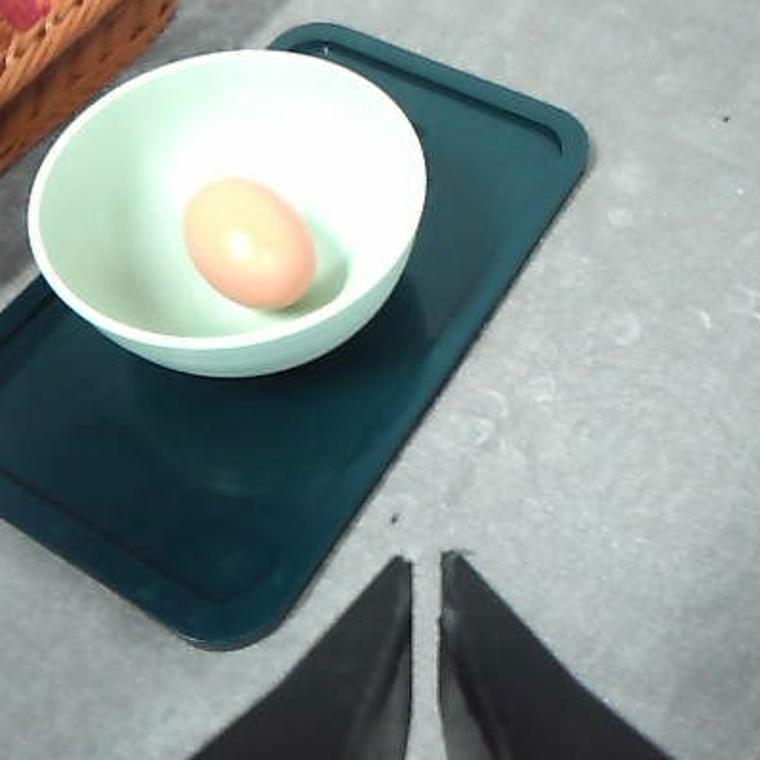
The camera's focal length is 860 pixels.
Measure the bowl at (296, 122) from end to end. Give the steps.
Actual size ≈ 12.7 cm
Opposite edges: (42, 162), (408, 254)
Size in the image = sqrt((408 - 42)^2 + (254 - 162)^2) = 377 px
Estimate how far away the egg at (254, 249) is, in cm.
33.0
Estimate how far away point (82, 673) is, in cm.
27.4
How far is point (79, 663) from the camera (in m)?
0.275
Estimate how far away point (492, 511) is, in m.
0.299
